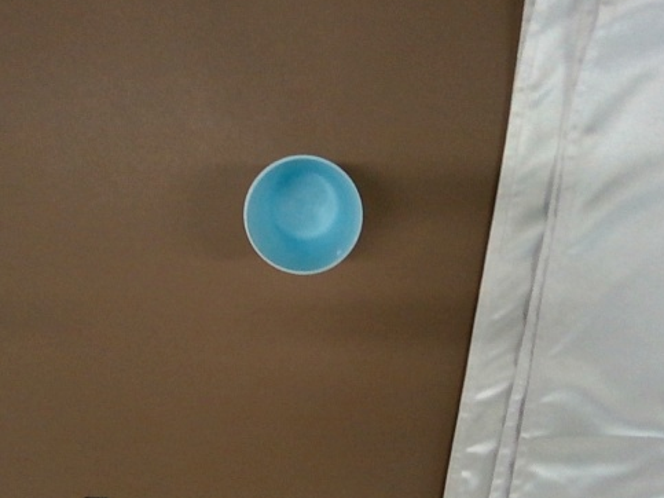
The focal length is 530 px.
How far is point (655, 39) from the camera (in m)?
0.378
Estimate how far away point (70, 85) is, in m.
0.397
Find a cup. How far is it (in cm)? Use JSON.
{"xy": [303, 213], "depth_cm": 41.0}
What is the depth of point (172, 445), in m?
0.479
